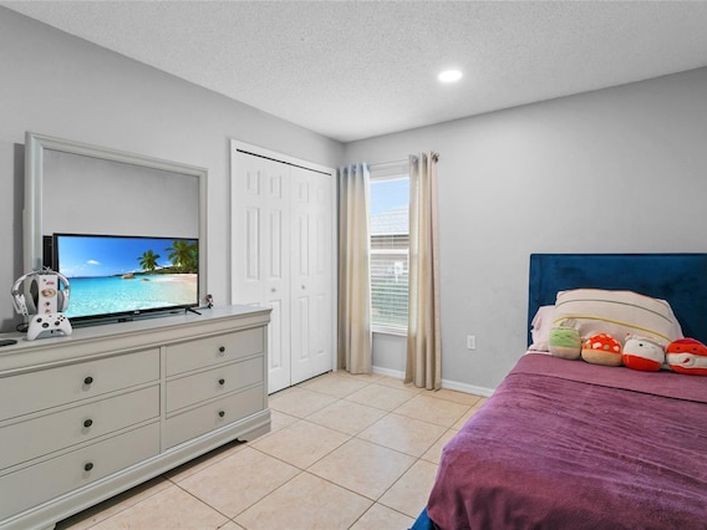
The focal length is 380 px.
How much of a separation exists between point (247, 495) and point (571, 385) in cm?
172

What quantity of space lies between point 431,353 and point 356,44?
8.63ft

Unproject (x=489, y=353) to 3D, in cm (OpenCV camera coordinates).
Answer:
(121, 79, 339)

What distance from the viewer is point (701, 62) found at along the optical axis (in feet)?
8.12

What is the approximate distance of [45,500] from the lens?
1744mm

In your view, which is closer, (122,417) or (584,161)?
(122,417)

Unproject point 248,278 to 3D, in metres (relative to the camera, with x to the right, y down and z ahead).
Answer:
(-0.90, 0.11, 3.31)

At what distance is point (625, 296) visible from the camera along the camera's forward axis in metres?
2.42

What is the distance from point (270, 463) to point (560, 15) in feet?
9.81

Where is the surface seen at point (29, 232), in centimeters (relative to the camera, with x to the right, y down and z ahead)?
(-167, -17, 202)

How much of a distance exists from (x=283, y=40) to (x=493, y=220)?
2.19m

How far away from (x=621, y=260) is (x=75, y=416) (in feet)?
11.2

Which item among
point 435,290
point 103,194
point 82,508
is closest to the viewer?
point 82,508

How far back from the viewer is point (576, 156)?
2.99m

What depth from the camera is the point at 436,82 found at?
2.80 meters

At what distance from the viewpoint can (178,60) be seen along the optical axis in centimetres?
252

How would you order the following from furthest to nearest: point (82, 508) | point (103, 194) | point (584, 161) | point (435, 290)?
point (435, 290) → point (584, 161) → point (103, 194) → point (82, 508)

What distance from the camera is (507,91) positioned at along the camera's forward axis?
294 centimetres

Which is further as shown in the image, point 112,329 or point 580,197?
point 580,197

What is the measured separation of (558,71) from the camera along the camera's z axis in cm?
261

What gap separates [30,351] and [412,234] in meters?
2.95

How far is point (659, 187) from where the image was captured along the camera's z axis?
8.82 feet

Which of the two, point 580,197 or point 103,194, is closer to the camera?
point 103,194
